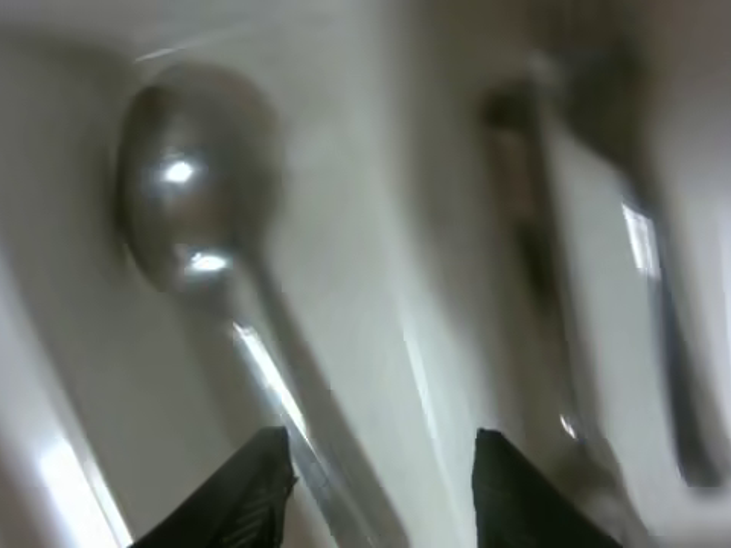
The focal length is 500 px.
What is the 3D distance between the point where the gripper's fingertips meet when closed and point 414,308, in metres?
0.062

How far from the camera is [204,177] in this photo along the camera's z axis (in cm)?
13.3

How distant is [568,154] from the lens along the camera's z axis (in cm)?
13.7

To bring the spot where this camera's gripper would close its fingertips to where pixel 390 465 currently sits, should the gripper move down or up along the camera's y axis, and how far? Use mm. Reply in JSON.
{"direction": "down", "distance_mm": 30}

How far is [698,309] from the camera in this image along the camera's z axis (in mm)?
145

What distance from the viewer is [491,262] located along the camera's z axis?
14.4 centimetres

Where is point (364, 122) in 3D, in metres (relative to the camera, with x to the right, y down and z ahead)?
(0.000, -0.043, 0.139)

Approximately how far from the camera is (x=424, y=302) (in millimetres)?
149

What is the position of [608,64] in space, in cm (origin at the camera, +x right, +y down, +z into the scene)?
(6.4, -5.5, 12.8)

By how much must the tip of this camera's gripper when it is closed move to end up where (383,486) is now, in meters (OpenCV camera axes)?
(0.004, 0.038, 0.074)

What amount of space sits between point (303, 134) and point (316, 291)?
46 mm

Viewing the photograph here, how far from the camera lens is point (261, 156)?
5.59 inches

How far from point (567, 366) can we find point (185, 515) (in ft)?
0.410

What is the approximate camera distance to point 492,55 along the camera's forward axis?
0.130 meters

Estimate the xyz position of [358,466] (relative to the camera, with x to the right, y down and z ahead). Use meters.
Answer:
(-0.002, 0.065, 0.167)

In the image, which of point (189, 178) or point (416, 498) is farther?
point (416, 498)

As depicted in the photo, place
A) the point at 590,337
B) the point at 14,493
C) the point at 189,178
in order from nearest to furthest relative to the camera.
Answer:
the point at 189,178 → the point at 590,337 → the point at 14,493

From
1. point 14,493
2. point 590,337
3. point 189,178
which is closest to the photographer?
point 189,178

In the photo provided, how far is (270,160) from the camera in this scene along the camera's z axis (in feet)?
0.467

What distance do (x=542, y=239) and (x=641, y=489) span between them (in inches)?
3.72

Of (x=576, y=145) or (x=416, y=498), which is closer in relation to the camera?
(x=576, y=145)

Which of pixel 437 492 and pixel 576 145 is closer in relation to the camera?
pixel 576 145

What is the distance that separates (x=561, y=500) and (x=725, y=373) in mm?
118

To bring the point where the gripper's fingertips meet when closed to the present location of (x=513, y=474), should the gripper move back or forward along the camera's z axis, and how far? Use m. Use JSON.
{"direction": "back", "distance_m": 0.022}

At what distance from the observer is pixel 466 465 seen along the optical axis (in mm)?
157

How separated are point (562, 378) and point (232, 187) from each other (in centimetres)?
11.5
